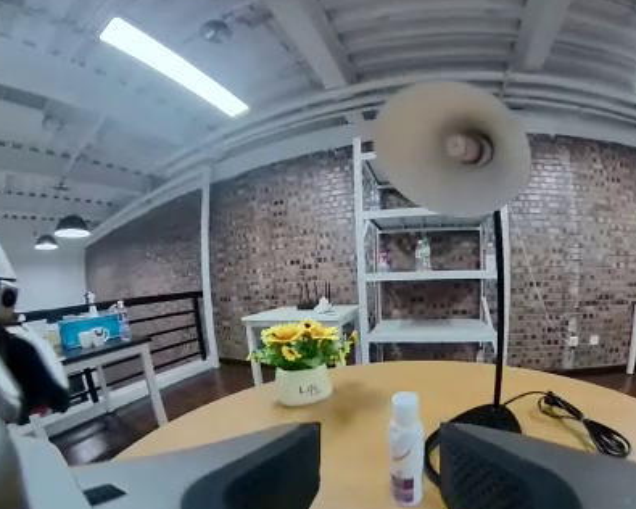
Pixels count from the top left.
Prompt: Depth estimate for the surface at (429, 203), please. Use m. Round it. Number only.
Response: 0.26

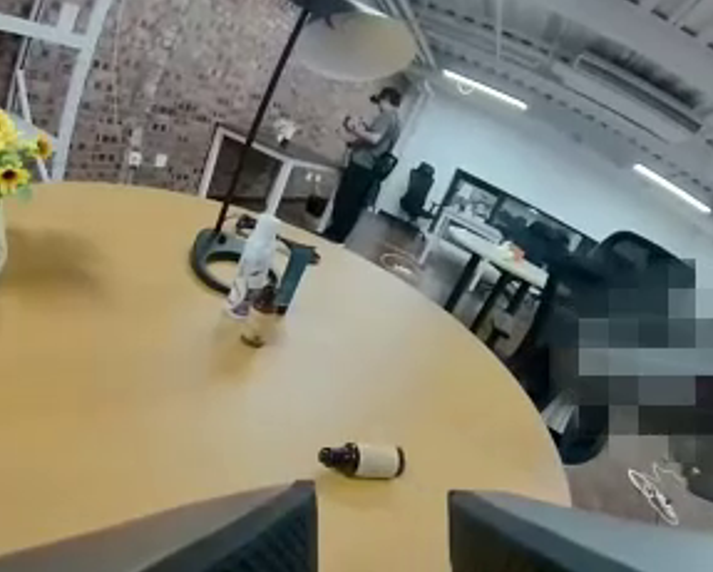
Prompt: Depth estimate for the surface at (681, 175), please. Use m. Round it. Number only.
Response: 3.97

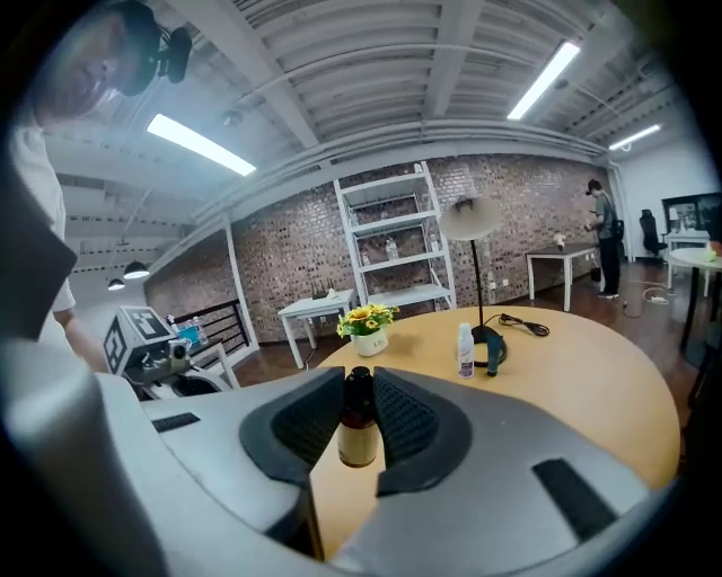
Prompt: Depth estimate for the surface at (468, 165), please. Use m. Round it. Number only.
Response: 2.01

